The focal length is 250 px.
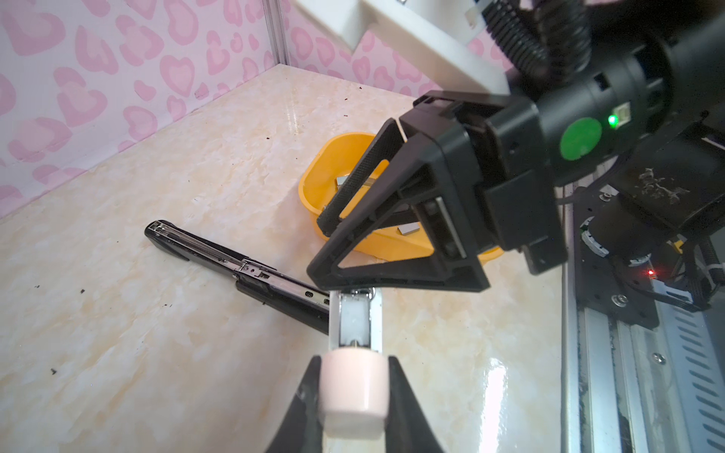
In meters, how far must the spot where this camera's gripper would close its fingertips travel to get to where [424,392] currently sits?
0.18

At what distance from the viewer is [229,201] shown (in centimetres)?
38.0

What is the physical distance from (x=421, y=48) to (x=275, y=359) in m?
0.26

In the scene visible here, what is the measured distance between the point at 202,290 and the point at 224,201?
0.14m

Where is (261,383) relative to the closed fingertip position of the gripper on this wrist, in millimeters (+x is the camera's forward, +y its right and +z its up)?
(143, -85, -87)

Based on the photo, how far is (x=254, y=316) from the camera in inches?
10.84

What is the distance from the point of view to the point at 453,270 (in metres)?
0.11

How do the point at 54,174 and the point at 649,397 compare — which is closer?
the point at 649,397

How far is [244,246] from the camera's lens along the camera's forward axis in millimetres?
332

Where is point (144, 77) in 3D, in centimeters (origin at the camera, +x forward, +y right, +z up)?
(48.2, -39.6, 26.4)

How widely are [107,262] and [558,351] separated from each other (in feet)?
1.72

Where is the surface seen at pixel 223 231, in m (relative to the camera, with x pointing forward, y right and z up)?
(0.347, -0.177, -0.007)

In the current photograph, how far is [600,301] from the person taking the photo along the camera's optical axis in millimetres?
276

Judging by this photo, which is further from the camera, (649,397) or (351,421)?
(649,397)

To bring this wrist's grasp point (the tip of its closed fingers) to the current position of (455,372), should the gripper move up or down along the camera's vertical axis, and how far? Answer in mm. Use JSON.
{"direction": "down", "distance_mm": 80}

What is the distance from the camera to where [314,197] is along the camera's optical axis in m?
0.35

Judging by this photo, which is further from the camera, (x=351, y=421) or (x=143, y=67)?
(x=143, y=67)

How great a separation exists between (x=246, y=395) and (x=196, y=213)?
9.79 inches

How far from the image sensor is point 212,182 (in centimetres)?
40.7

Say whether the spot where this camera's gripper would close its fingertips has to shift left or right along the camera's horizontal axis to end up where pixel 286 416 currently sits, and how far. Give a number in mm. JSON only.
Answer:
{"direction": "left", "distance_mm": 17}

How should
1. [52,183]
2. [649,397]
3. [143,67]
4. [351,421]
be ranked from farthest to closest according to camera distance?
[143,67] > [52,183] > [649,397] > [351,421]

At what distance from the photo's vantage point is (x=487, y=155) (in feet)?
0.28

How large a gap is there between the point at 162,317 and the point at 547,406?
0.39 meters

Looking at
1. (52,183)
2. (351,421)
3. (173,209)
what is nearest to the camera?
(351,421)

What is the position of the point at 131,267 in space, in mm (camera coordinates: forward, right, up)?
(313, -274, -47)

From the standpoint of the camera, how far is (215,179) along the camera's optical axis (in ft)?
1.35

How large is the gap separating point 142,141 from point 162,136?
0.03 m
